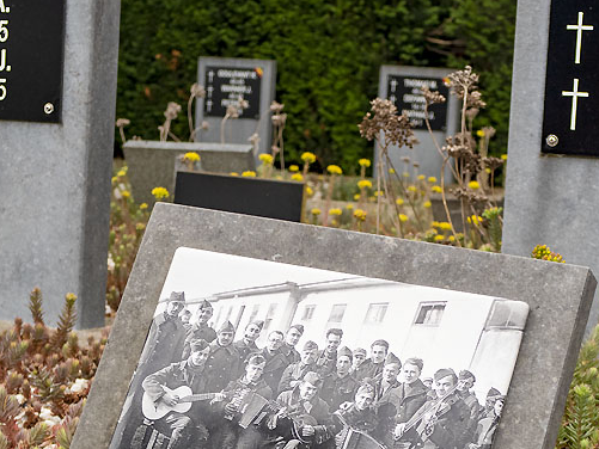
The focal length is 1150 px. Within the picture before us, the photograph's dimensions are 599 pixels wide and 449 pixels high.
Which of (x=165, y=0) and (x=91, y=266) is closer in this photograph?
(x=91, y=266)

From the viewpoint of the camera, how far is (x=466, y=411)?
2.11 meters

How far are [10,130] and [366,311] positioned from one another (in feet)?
10.9

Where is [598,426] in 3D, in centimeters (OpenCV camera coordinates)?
(75, 51, 287)

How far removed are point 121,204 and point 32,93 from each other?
2213 mm

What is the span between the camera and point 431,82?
517 inches

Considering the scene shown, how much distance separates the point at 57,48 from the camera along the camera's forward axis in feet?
16.7

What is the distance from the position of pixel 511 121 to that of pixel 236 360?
2517 mm

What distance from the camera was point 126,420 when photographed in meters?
2.34

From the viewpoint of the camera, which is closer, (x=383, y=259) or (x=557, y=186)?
(x=383, y=259)

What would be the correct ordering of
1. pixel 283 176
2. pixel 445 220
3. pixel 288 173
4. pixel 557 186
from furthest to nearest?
pixel 288 173, pixel 283 176, pixel 445 220, pixel 557 186

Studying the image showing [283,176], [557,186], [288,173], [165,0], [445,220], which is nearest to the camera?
[557,186]

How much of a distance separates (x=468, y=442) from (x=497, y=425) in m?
0.06

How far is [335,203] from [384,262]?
27.7 ft

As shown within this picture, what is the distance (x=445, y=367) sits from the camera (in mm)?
2146

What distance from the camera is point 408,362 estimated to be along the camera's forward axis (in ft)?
7.13

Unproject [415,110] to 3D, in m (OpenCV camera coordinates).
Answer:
(1.33, -1.31, 13.24)

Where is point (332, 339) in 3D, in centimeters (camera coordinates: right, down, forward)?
(7, 22, 224)

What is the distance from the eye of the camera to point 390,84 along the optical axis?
13471 mm

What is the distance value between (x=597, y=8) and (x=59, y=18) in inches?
90.0

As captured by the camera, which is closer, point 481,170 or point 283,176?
point 481,170

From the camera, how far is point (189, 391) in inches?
90.7

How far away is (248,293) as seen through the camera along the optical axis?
2360 mm
